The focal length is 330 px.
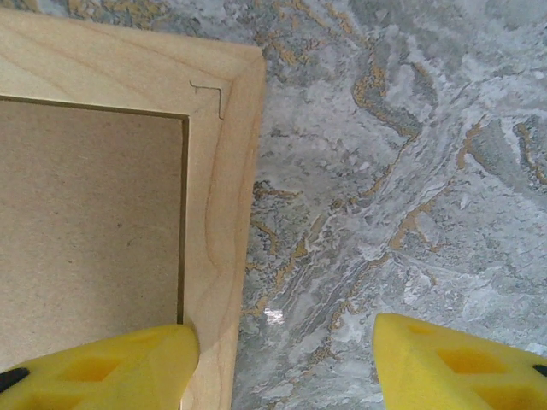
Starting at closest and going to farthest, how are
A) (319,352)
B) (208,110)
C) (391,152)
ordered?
1. (208,110)
2. (391,152)
3. (319,352)

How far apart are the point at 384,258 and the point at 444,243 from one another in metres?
0.022

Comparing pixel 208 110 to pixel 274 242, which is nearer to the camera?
pixel 208 110

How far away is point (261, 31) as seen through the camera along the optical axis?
8.0cm

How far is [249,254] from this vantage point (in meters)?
0.101

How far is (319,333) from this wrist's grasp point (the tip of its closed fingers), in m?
0.030

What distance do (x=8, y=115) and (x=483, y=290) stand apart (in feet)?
0.505

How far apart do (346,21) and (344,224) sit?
5.6 centimetres

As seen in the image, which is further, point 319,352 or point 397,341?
point 319,352

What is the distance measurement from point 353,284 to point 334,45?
0.074 meters

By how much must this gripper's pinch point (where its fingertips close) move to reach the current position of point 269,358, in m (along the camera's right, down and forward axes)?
(-0.003, 0.019, 0.024)

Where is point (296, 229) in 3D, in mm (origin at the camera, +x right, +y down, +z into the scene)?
(6, 7, 101)

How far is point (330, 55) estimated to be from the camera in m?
0.085

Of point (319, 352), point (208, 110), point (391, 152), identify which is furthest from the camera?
point (319, 352)

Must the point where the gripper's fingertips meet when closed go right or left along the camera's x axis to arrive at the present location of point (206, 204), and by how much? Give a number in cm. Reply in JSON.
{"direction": "left", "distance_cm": 1.7}

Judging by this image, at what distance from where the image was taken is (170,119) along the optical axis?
7.6cm

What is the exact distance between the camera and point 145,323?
3.64 inches

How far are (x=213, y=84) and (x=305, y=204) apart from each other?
4.4 centimetres

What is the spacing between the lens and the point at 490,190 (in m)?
0.108

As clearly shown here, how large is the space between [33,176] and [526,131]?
0.450 ft

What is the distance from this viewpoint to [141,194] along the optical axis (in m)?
0.082

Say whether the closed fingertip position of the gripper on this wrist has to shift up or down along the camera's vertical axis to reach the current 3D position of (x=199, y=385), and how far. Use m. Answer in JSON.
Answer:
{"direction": "down", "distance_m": 0.018}

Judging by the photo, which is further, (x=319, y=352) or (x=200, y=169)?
(x=319, y=352)

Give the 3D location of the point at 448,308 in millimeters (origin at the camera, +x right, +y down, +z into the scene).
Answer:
(65, 39, 124)

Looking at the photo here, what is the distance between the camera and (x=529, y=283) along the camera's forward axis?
12.6 cm

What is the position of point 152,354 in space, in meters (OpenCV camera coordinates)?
(-0.027, 0.033, 0.073)

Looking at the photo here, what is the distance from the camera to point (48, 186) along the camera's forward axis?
0.078 metres
